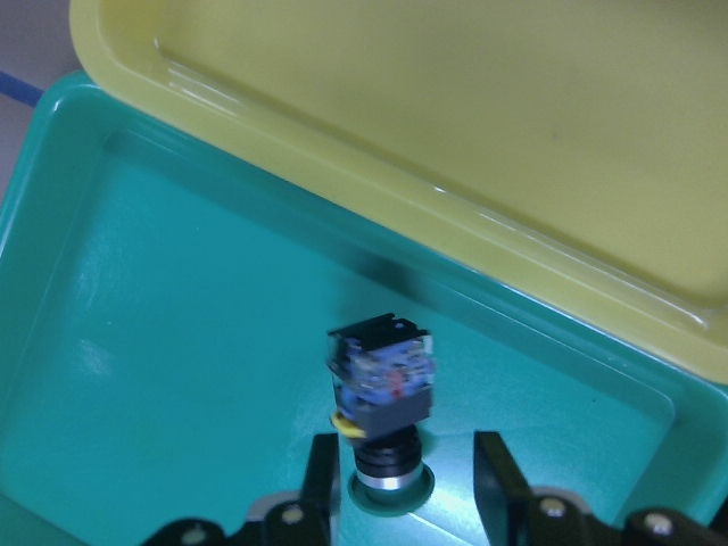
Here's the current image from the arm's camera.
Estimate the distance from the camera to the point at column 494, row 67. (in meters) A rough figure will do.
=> 0.23 metres
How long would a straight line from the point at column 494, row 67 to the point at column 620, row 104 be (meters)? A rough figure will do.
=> 0.06 metres
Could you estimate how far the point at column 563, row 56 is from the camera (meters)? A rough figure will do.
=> 0.22 metres
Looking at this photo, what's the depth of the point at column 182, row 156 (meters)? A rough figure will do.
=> 0.25 metres
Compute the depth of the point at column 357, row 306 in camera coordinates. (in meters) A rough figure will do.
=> 0.24 metres
